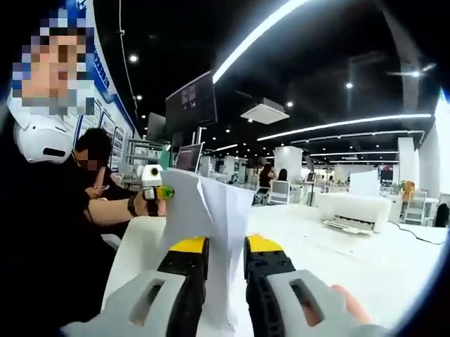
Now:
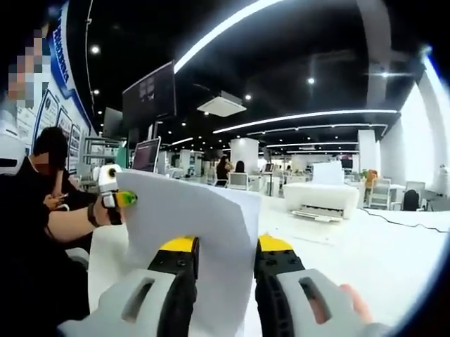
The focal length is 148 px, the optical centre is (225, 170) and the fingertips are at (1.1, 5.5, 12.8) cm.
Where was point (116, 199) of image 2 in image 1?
[156, 192]
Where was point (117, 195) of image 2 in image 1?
[157, 189]
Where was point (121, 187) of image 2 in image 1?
[162, 183]
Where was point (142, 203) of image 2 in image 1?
[177, 196]
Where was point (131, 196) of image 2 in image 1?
[169, 190]
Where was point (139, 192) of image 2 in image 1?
[176, 187]
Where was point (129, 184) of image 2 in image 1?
[168, 180]
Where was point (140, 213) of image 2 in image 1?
[176, 207]
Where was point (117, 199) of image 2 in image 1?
[156, 192]
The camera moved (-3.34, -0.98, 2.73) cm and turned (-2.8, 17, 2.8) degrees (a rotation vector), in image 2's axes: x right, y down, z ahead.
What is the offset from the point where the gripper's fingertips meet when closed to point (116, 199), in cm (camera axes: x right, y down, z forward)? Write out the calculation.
Match in image 1: (156, 192)
Lens distortion: too large to triangulate
Estimated depth ~ 23.5 cm
Right of the camera ~ -22.0 cm
Down from the camera ~ 5.9 cm
Offset = (right, down, depth) - fingertips = (-22.0, 5.9, 23.5) - (1.1, 5.5, 12.8) = (-23.1, 0.4, 10.7) cm
Between the fingers? no
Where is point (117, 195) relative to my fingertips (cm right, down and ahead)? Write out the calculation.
Match in image 1: (157, 189)
Lens distortion: too large to triangulate
Estimated depth ~ 23.1 cm
Right of the camera ~ -21.1 cm
Down from the camera ~ 4.9 cm
Offset = (right, down, depth) - fingertips = (-21.1, 4.9, 23.1) - (1.1, 5.5, 12.8) = (-22.2, -0.6, 10.3) cm
Between the fingers? no
